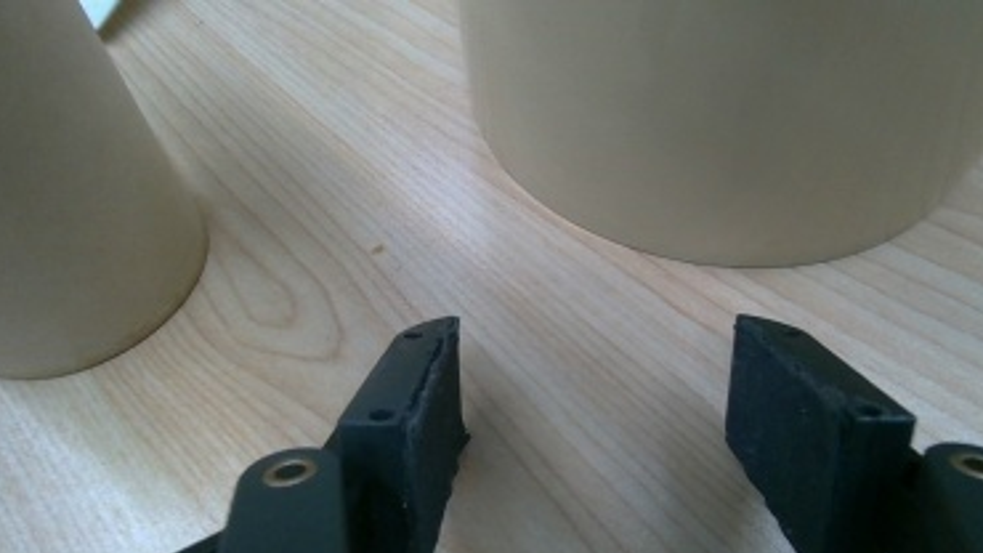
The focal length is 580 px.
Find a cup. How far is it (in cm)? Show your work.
Pixel: (94, 232)
Endpoints: (95, 38), (95, 362)
Size in the image = 362 − 38 = 324 px
Actual size ≈ 6.0 cm
Depth = focal length × actual size ÷ size in the image = 580 × 6.0 ÷ 324 = 10.7 cm
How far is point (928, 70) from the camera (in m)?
0.088
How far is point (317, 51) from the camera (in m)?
0.169
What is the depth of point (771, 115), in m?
0.094
